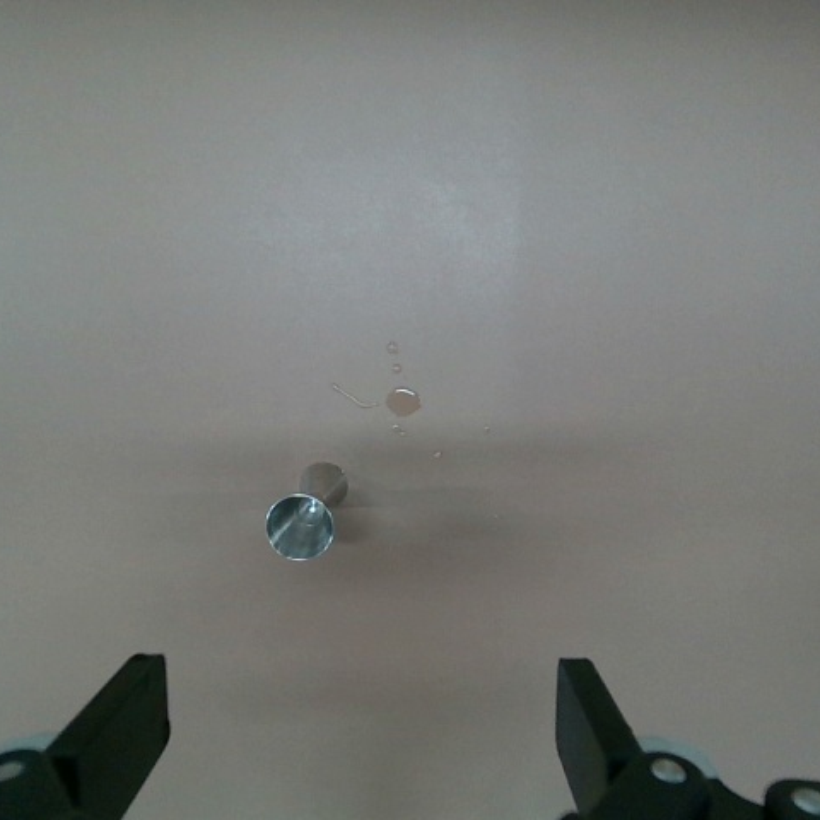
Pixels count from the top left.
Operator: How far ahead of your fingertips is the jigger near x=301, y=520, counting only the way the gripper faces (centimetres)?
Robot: 30.4
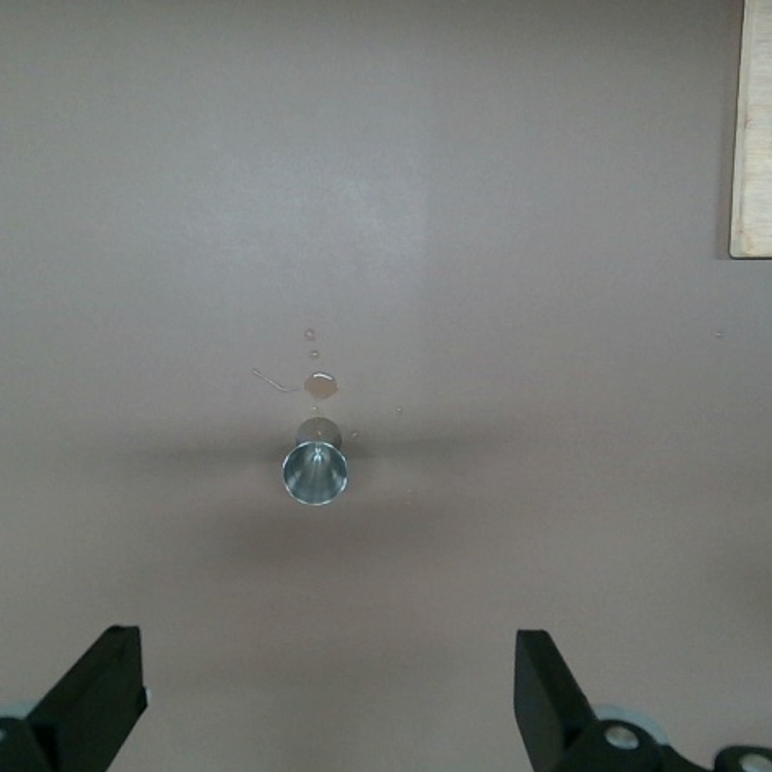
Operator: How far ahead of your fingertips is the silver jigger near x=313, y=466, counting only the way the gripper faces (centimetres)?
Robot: 31.6
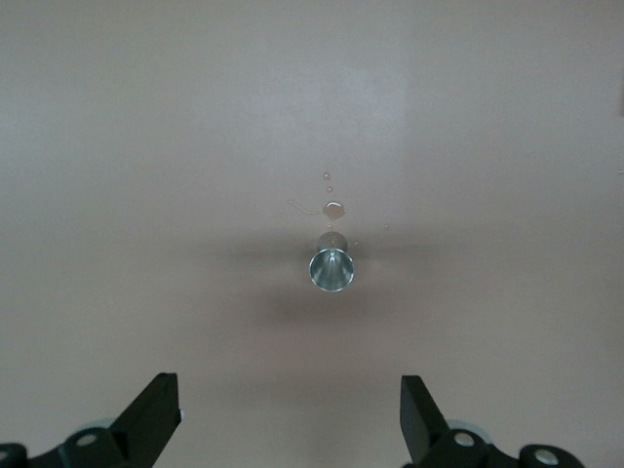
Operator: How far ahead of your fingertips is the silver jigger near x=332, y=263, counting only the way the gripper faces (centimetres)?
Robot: 25.5
